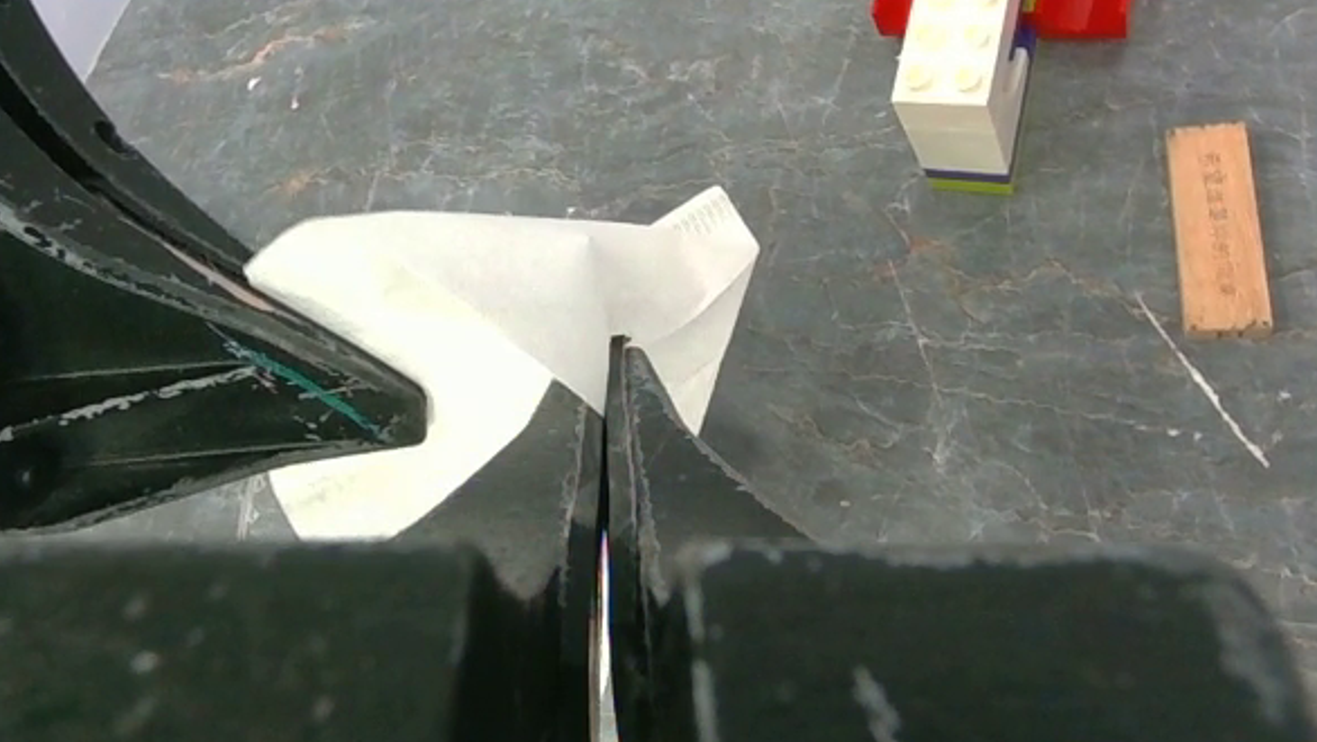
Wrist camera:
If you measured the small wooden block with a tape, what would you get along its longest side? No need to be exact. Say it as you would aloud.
Seven centimetres

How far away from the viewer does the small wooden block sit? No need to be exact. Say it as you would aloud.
Thirty-four centimetres

